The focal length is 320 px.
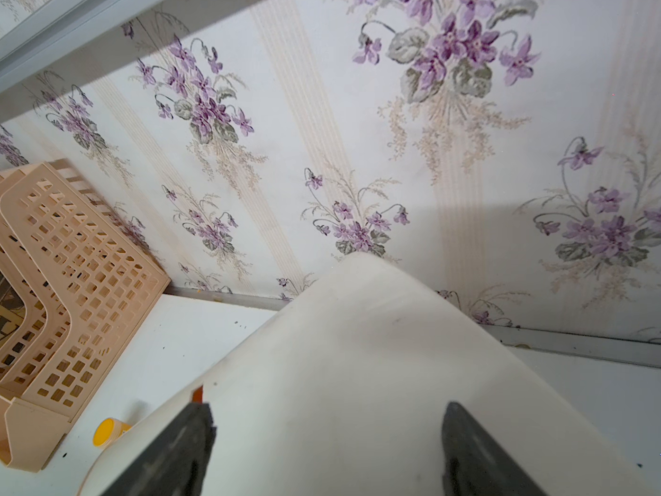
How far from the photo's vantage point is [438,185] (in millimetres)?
285

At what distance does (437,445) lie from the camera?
12.1 centimetres

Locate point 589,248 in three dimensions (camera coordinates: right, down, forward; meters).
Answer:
(0.219, 0.000, 0.280)

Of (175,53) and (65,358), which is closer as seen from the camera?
(175,53)

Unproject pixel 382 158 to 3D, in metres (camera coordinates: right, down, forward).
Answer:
(0.046, -0.075, 0.283)

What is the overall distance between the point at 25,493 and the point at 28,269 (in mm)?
296

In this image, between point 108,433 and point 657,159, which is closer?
point 657,159

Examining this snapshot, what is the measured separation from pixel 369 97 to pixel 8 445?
0.659 meters

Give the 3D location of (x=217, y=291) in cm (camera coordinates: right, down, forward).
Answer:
(-21.2, 7.6, 59.1)

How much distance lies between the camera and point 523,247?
0.300 metres

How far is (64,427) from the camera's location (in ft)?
1.546

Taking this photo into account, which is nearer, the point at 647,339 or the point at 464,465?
the point at 464,465

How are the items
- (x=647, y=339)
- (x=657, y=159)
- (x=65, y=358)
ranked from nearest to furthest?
(x=657, y=159) → (x=647, y=339) → (x=65, y=358)

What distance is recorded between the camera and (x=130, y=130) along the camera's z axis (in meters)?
0.369

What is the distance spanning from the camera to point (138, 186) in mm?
448

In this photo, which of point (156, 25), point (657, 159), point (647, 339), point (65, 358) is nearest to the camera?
point (657, 159)

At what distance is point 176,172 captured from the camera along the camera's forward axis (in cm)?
39.7

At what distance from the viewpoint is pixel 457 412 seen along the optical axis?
91mm

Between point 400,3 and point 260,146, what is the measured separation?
0.174 meters

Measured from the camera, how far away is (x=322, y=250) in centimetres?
40.4

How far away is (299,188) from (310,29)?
0.146 metres

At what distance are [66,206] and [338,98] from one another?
0.461 m

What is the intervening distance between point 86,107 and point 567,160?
1.616 feet
